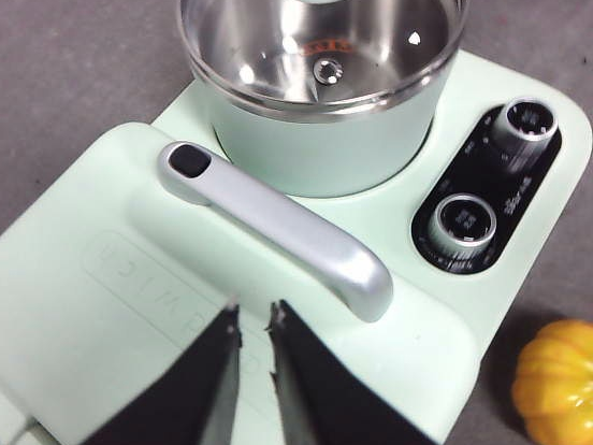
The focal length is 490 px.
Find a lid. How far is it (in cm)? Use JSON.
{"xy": [255, 27], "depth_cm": 29.3}
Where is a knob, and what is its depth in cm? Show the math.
Location: (462, 224)
Endpoints: (447, 256), (477, 196)
Apparent size = √((477 - 447)² + (256 - 196)²) = 67 px
Physical size ≈ 3.8 cm
Depth = focal length · physical size / apparent size = 490 · 3.8 / 67 = 27.8 cm
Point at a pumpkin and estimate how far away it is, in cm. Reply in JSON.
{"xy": [553, 383], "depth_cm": 27.0}
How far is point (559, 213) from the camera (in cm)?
29.3
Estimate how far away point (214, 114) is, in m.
0.293
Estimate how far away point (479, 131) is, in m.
0.324
